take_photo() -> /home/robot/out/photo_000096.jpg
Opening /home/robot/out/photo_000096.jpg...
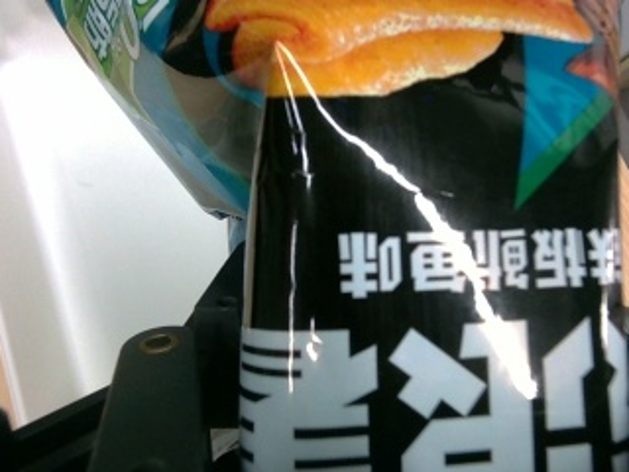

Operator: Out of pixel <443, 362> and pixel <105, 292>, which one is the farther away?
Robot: pixel <105, 292>
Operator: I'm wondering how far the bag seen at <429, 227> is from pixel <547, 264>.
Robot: 0.018 m
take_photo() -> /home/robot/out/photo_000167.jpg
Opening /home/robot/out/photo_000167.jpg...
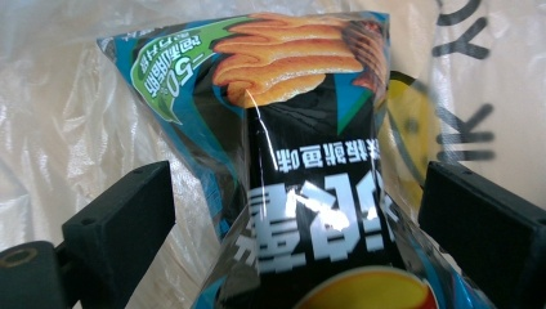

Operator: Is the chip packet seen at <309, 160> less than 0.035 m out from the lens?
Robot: no
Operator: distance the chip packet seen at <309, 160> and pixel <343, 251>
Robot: 0.027 m
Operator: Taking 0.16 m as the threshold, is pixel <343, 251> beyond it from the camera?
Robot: no
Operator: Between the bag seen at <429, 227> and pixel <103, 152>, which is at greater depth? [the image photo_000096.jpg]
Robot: pixel <103, 152>
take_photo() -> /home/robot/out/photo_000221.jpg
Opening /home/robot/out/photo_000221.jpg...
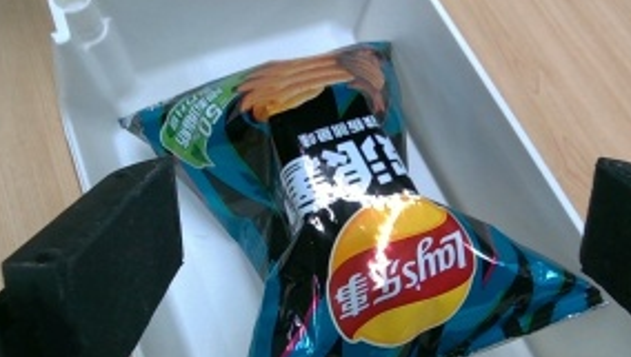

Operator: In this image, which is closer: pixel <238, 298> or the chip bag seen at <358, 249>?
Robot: the chip bag seen at <358, 249>
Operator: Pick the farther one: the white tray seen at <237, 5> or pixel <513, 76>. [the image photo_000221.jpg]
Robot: pixel <513, 76>
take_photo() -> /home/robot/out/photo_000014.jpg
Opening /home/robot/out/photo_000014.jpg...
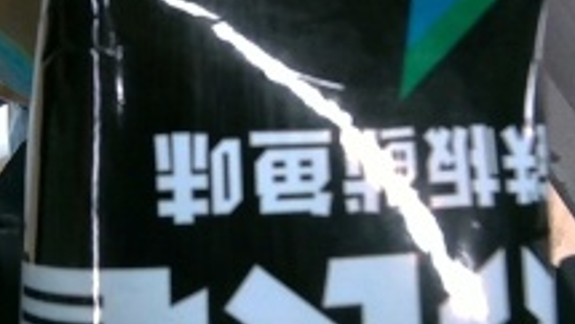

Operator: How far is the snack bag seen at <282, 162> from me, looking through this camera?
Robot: 0.056 m
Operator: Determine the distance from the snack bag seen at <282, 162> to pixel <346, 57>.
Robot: 0.012 m
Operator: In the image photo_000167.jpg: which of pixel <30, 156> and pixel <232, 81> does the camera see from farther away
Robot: pixel <30, 156>
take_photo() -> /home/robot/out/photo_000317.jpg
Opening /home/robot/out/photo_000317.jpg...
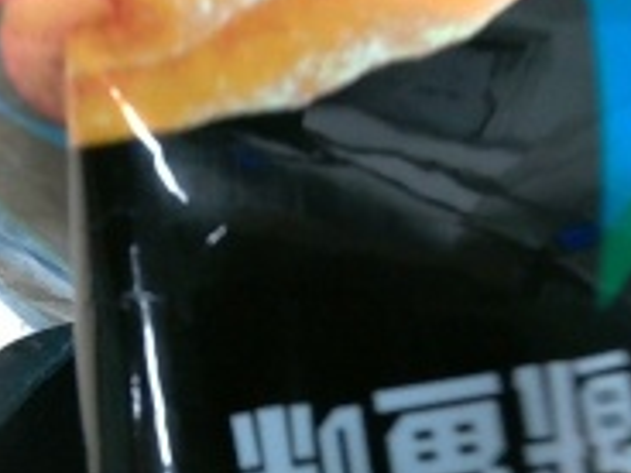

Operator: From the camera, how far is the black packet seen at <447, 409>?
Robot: 0.032 m
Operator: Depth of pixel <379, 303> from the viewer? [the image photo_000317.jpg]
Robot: 0.033 m
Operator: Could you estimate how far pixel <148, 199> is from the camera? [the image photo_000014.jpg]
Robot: 0.053 m
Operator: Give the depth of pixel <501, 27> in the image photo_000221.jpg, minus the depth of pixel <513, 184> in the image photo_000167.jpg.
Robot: 0.217 m
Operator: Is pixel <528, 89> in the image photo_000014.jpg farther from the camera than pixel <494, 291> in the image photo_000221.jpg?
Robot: no
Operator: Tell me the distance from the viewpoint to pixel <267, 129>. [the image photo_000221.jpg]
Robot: 0.200 m
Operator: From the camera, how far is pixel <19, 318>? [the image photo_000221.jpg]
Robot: 0.065 m
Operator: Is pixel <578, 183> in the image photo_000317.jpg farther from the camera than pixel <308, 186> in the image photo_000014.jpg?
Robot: no
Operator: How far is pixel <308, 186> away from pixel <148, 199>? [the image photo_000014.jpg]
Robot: 0.015 m
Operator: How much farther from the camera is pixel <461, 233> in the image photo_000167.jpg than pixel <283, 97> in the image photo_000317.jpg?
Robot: 0.040 m
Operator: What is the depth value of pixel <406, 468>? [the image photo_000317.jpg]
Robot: 0.031 m
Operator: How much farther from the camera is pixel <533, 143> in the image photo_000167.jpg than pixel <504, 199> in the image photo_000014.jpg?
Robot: 0.068 m
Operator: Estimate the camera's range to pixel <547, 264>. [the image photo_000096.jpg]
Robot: 0.059 m
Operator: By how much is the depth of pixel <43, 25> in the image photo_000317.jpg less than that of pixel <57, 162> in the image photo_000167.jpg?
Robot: 0.105 m
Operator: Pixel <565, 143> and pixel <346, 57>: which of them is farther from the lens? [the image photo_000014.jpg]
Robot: pixel <565, 143>
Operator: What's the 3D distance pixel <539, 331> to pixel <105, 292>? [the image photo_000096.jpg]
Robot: 0.231 m
